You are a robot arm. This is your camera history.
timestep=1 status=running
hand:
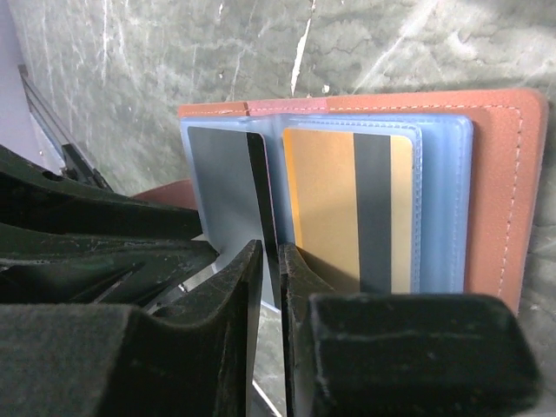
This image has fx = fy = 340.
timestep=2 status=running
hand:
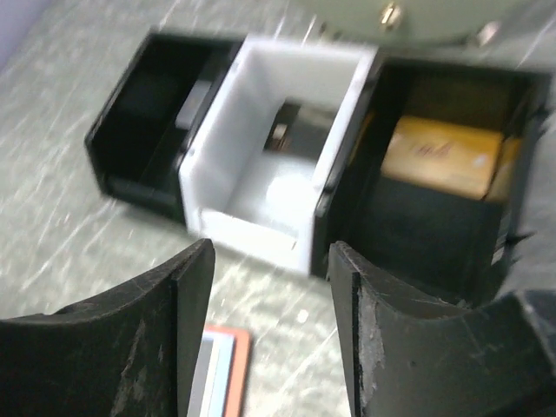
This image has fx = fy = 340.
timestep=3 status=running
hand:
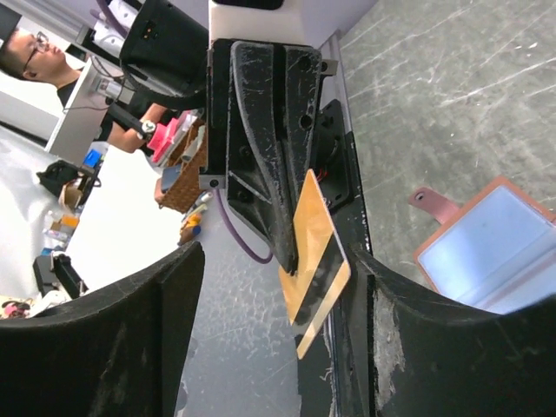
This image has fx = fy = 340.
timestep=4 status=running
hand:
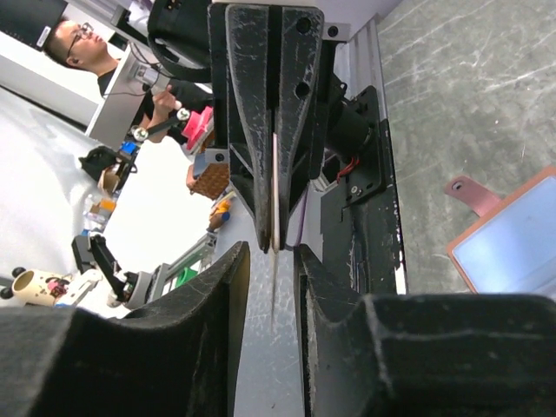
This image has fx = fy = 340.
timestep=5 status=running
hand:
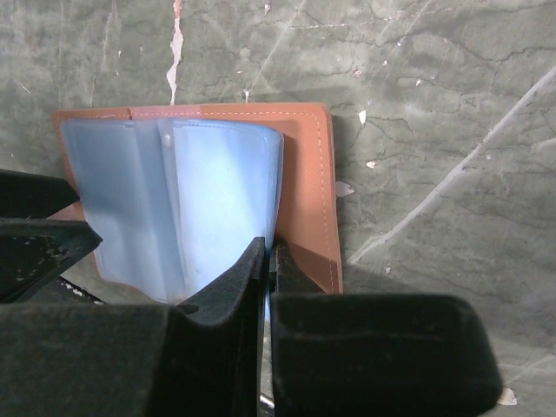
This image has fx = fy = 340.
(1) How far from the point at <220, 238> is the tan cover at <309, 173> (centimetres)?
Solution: 5.4 cm.
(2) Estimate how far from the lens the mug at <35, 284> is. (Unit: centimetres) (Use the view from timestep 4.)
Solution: 186.2 cm.
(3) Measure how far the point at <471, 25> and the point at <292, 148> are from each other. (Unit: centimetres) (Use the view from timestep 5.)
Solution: 6.9 cm.
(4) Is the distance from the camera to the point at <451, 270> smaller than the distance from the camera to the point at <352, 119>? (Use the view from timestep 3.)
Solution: Yes.
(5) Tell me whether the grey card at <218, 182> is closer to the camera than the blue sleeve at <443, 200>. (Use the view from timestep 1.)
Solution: No.
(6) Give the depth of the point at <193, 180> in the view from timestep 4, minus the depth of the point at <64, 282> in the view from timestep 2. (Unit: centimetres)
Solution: 53.5 cm.
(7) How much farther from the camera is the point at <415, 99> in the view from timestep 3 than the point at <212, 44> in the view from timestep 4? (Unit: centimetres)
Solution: 22.3 cm.
